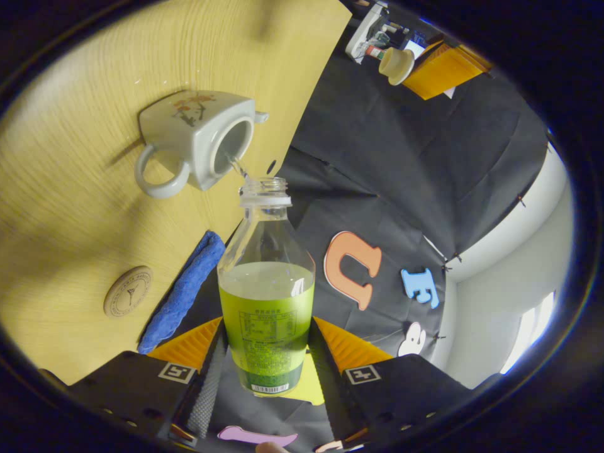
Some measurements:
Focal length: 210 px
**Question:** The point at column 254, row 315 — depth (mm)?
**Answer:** 91 mm.

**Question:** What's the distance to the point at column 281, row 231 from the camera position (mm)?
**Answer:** 108 mm.

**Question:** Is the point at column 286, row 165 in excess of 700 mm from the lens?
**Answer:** Yes.

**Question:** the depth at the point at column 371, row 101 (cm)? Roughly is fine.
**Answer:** 72 cm.

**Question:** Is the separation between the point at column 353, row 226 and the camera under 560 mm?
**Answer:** No.

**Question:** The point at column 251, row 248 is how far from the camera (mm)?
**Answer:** 102 mm.

